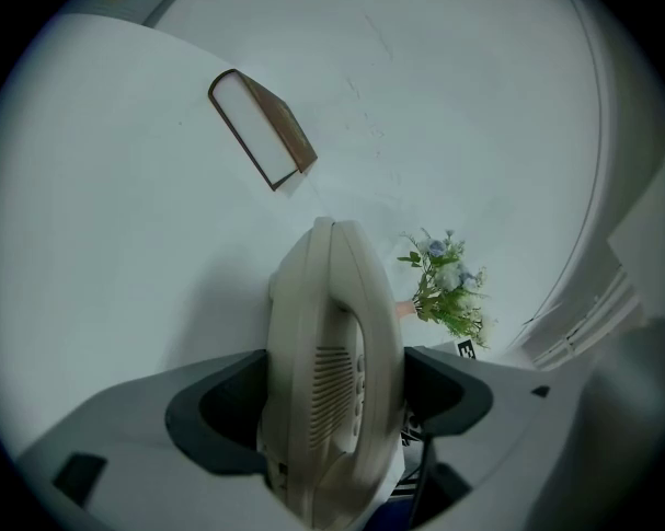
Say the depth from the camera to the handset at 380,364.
Approximately 6.4 centimeters
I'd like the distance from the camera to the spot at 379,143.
Approximately 32.8 centimeters
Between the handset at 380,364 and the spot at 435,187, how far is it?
Approximately 48.6 centimeters
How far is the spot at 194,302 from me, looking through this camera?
Approximately 7.7 centimeters
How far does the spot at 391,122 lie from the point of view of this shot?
Approximately 29.4 centimeters
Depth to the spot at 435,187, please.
Approximately 38.4 centimeters
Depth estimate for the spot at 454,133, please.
Approximately 28.9 centimeters
